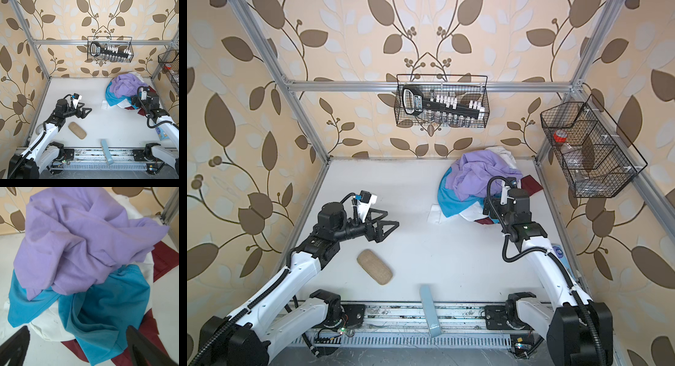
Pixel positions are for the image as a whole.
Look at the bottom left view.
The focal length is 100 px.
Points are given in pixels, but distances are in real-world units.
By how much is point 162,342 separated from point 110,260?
8.58 inches

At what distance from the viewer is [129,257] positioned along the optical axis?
144mm

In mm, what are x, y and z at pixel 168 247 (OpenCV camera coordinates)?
(246, -87, 349)

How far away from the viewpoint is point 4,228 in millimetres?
458

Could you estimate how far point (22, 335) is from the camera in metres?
0.078

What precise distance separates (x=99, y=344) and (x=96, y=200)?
0.210 meters

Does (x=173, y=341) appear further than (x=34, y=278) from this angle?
Yes

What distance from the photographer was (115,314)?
0.530 ft

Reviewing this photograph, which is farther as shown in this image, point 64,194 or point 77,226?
point 64,194

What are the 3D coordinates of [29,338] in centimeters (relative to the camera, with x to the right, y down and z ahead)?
(-5.8, 5.5, 9.1)

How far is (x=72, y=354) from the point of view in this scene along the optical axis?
23.0 cm

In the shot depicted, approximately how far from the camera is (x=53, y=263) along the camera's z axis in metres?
0.119

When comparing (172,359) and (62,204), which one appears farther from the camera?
(172,359)

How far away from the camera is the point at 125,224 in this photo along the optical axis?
0.187m

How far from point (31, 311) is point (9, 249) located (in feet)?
1.158

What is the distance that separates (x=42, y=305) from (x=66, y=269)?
0.312 feet

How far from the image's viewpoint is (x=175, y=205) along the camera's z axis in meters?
0.412
